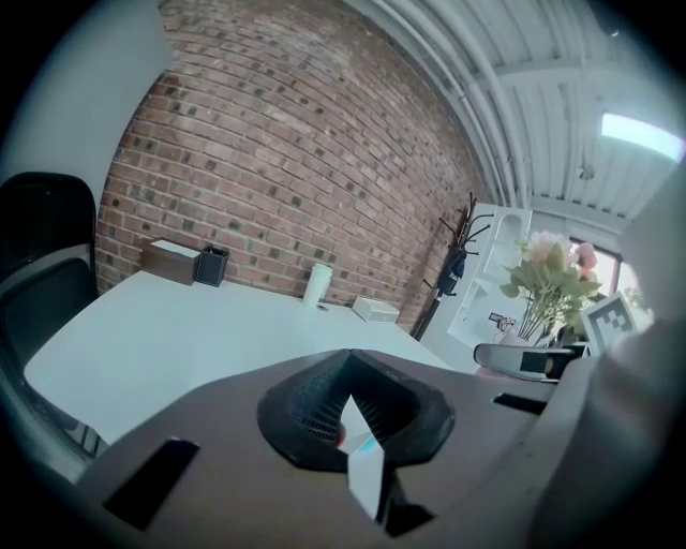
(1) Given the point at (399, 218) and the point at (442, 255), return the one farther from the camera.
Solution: The point at (442, 255)
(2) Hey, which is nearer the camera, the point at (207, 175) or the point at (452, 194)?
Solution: The point at (207, 175)
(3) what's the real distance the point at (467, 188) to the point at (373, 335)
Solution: 161.4 centimetres
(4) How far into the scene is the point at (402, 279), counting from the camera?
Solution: 110.9 centimetres
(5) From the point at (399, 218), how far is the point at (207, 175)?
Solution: 95.7 centimetres
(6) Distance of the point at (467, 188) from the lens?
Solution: 123.2 centimetres
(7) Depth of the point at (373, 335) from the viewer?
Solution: 68.7 centimetres
